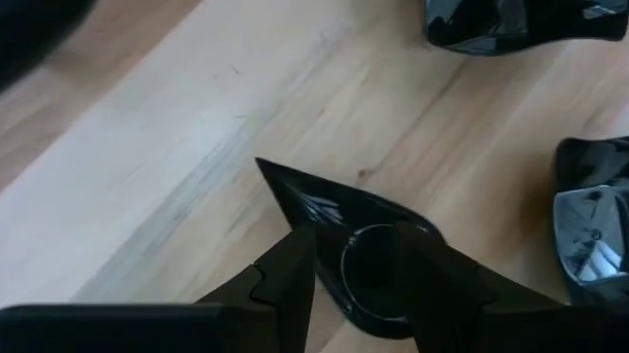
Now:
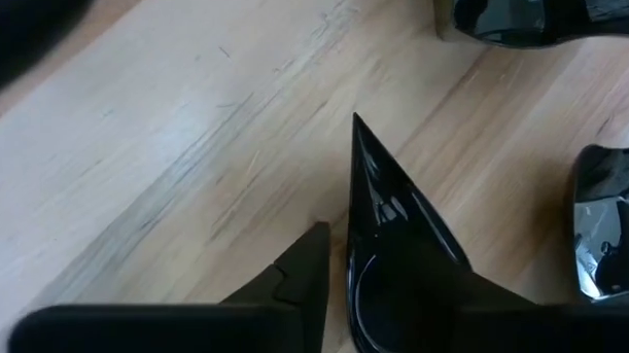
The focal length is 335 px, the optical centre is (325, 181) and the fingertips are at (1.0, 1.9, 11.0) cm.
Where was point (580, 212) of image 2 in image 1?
[561, 201]
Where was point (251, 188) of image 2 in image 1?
[261, 187]
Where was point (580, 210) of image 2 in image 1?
[561, 199]
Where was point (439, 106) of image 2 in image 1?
[428, 108]
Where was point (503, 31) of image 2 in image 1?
[480, 39]
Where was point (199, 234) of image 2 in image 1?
[219, 226]
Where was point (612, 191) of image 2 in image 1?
[596, 181]
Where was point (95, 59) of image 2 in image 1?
[132, 85]
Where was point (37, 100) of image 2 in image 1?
[89, 121]
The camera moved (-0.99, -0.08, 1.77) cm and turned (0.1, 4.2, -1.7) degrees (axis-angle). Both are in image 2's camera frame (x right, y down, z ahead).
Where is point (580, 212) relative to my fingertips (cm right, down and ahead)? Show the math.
Match in image 1: (561, 201)
Lens distortion: small
Corrected for the turn = (561, 201) rotated by (-0.1, -4.2, 1.7) degrees = (525, 207)
Parallax in x = 525 - 580 = -55 px
Pixels from centre = 525 - 325 = 200 px
Depth = (focal length * move right - pixels from centre * move ahead) / parallax = (335 * (-0.99) - 200 * 1.77) / (-55) = (-331.65 - 354) / (-55) = -685.65 / (-55) = 12.5 cm
Right of the camera ~ 9.7 cm
Down from the camera ~ 1.2 cm
From the fingertips = (right, down, depth) - fingertips = (9.7, 1.2, 12.5) - (1.0, 1.9, 11.0) = (8.7, -0.7, 1.5) cm
Is that point where the fingertips would close? no
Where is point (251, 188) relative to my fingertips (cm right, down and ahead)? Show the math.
Match in image 1: (261, 187)
Lens distortion: small
Corrected for the turn = (261, 187) rotated by (-0.1, -4.2, 1.7) degrees = (235, 185)
Parallax in x = 235 - 251 = -16 px
Pixels from centre = 235 - 325 = -90 px
Depth = (focal length * move right - pixels from centre * move ahead) / parallax = (335 * (-0.99) - (-90) * 1.77) / (-16) = (-331.65 - (-159.3)) / (-16) = -172.35 / (-16) = 10.8 cm
Right of the camera = (x - centre x) * depth / focal length = (251 - 325) * 10.8 / 335 = -2.4 cm
Down from the camera = (y - centre y) * depth / focal length = (188 - 181) * 10.8 / 335 = 0.2 cm
From the fingertips = (right, down, depth) - fingertips = (-2.4, 0.2, 10.8) - (1.0, 1.9, 11.0) = (-3.4, -1.7, -0.2) cm
Is that point where the fingertips would close? maybe
